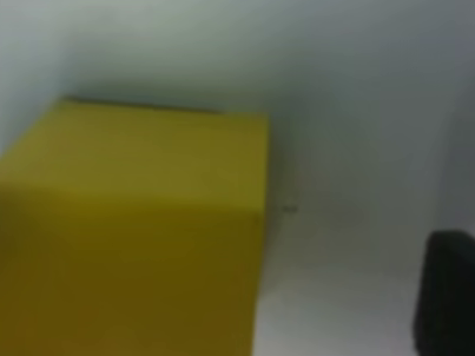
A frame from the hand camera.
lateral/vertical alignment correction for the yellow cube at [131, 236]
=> 0.6cm left, 2.0cm up.
